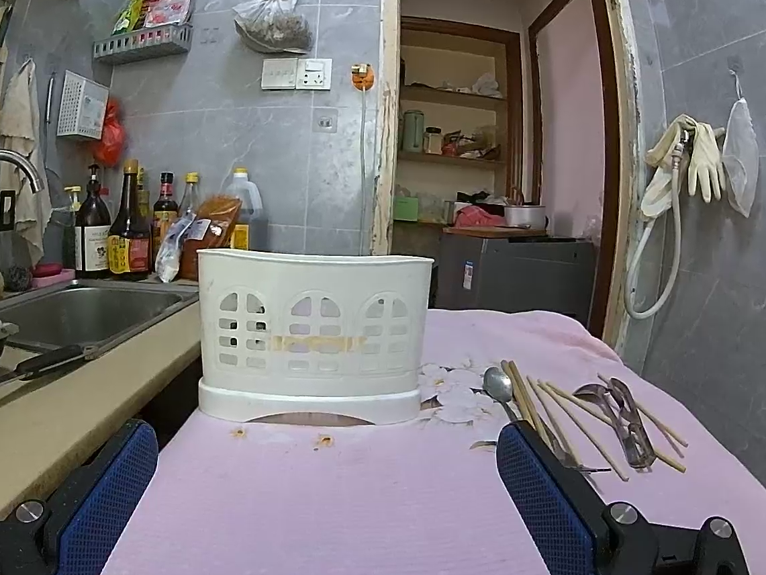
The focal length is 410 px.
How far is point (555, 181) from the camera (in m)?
1.669
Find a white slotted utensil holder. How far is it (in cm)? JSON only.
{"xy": [315, 330], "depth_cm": 29.9}
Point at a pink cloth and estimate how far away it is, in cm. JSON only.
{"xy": [321, 559], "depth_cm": 17.3}
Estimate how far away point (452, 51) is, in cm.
201.2
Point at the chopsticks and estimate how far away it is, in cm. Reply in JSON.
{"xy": [583, 424], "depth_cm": 30.6}
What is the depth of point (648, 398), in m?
0.334
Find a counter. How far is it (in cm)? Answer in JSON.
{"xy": [6, 445], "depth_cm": 21.5}
